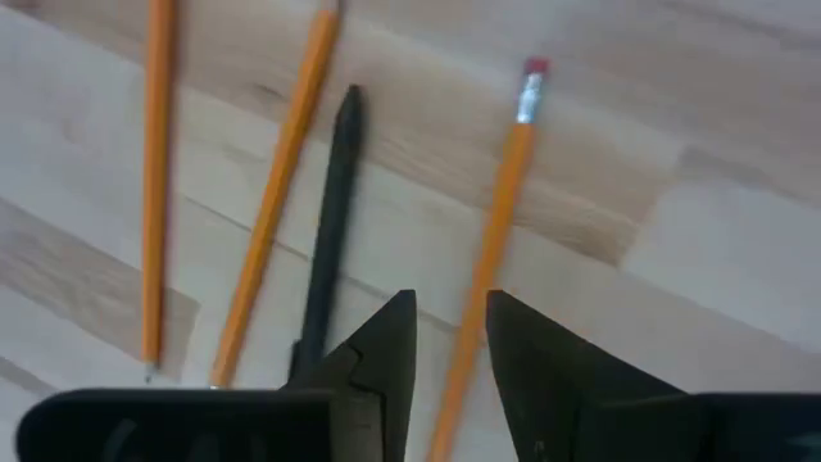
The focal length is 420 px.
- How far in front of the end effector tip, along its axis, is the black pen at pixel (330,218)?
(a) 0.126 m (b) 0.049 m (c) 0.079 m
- b
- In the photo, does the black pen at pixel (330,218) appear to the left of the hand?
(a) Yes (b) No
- a
